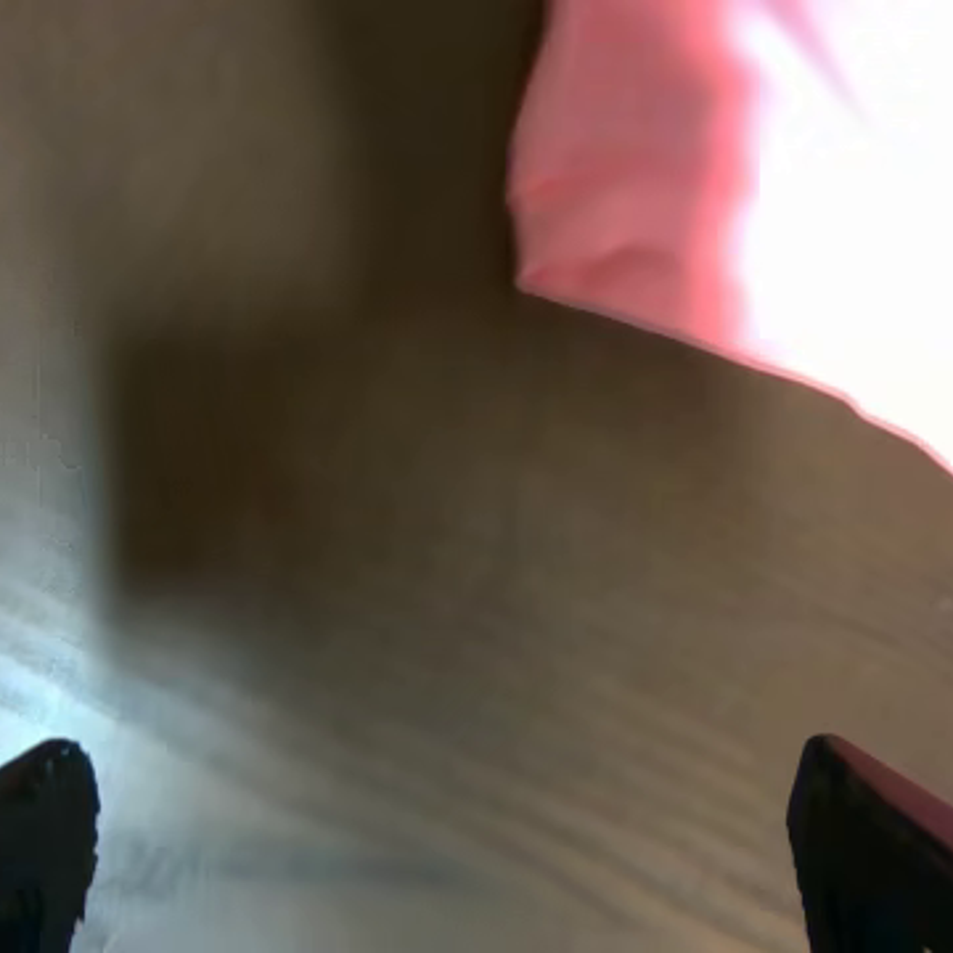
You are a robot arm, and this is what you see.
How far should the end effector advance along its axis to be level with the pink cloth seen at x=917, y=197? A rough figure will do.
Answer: roughly 14 cm
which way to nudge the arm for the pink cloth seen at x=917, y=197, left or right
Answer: right
